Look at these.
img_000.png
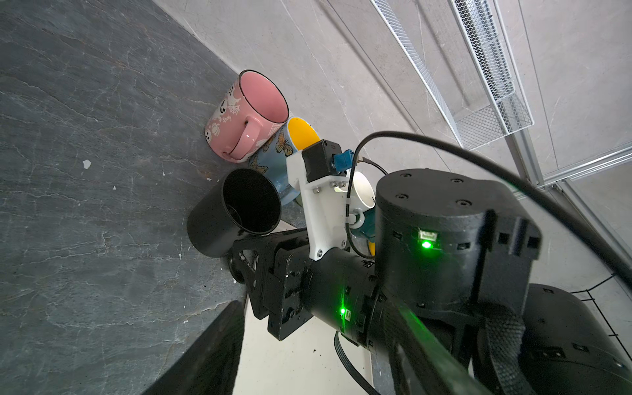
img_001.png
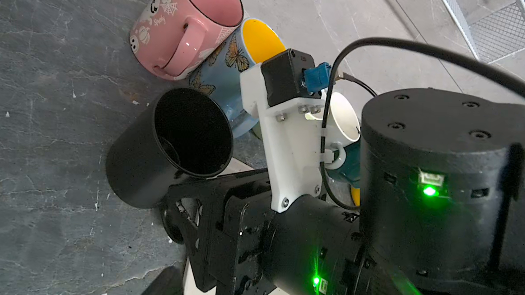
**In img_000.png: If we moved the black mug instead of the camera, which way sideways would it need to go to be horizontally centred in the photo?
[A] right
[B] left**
[A] right

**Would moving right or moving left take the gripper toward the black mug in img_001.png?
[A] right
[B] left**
[B] left

